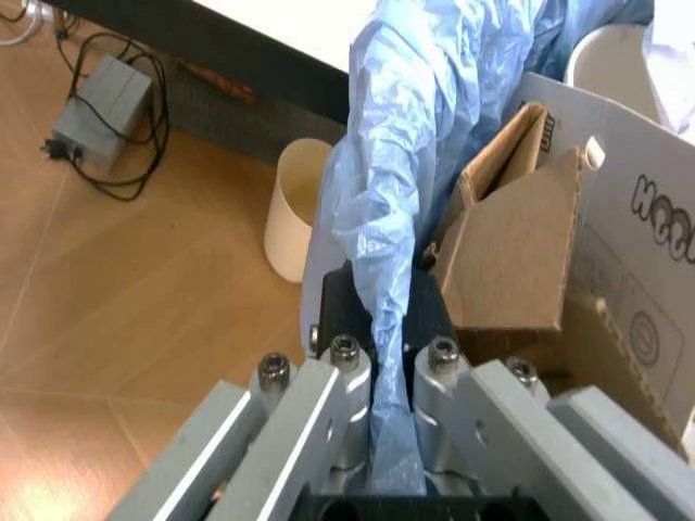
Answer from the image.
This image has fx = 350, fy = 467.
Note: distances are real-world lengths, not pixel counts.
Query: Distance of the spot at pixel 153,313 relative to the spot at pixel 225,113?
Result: 46.9 centimeters
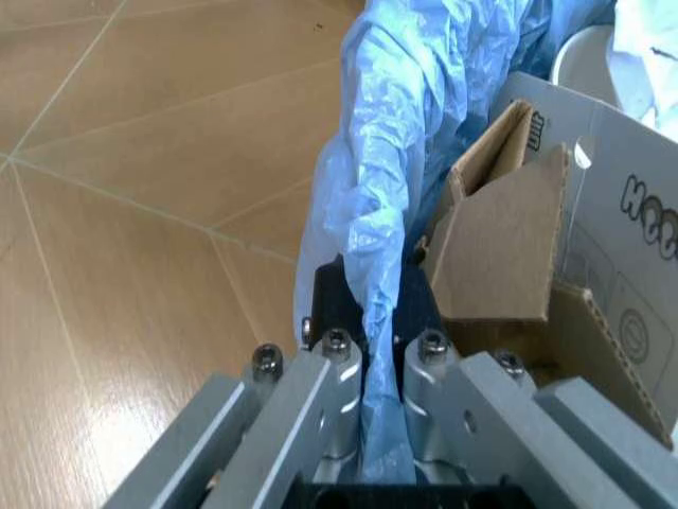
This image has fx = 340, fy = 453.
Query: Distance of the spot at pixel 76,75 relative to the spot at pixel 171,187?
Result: 15.7 centimeters
